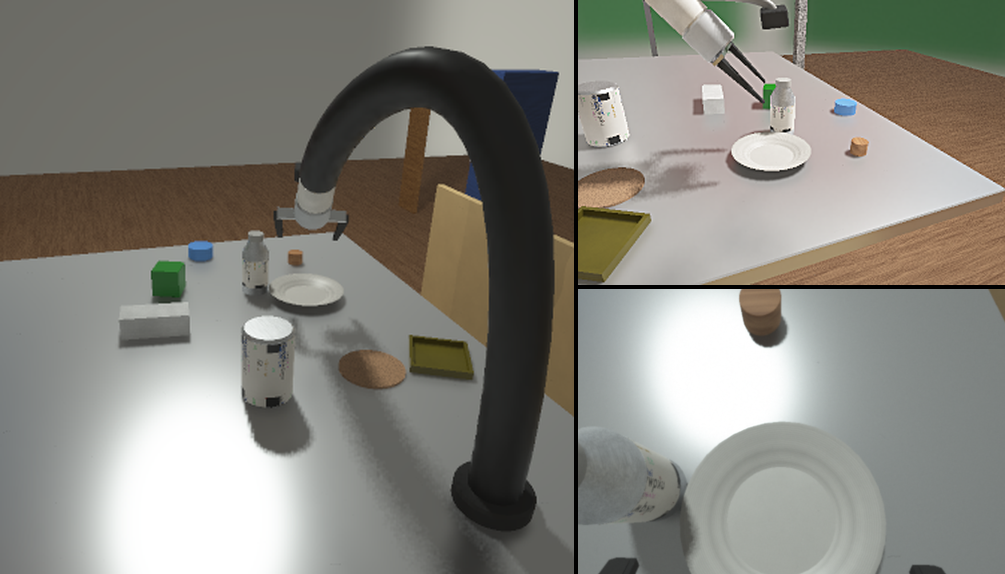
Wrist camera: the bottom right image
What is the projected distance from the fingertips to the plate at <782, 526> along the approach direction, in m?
Approximately 0.093 m.
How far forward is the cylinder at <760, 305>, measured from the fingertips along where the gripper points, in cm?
Approximately 19.5 cm.
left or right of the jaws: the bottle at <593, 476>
Left.
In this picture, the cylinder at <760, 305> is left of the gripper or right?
Left.
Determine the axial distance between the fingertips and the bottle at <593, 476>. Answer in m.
Approximately 0.041 m.
